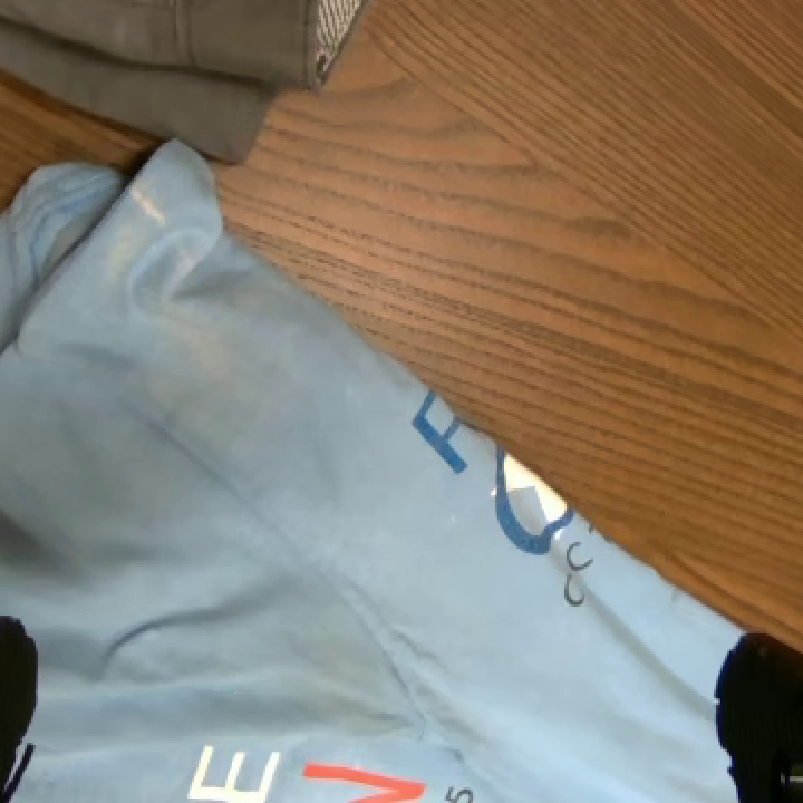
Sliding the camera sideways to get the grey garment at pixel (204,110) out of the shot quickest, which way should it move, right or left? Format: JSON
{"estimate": "right"}

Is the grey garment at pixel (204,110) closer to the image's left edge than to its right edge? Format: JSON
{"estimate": "yes"}

